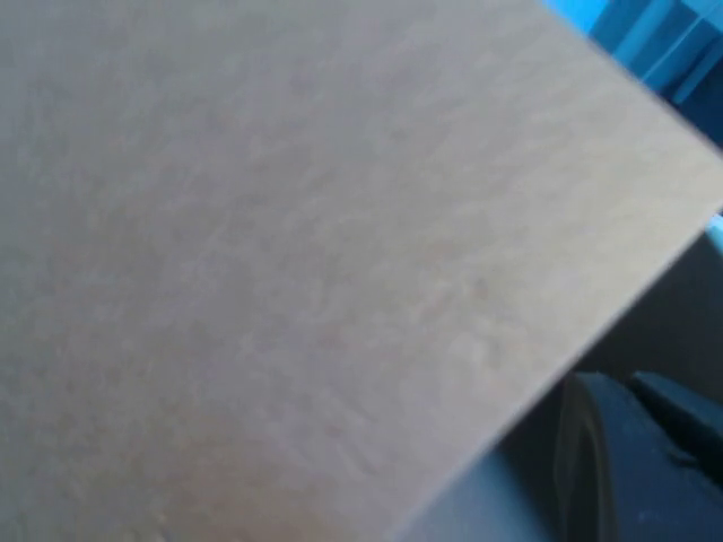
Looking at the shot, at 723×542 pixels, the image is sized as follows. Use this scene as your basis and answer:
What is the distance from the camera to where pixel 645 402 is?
10.6cm

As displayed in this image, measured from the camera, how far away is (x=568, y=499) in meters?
0.109

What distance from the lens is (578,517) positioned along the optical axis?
104mm

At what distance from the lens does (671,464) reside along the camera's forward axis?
0.282 feet

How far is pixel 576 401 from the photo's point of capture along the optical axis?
0.110m

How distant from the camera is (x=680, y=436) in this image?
0.097 m

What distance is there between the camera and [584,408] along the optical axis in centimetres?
10.5
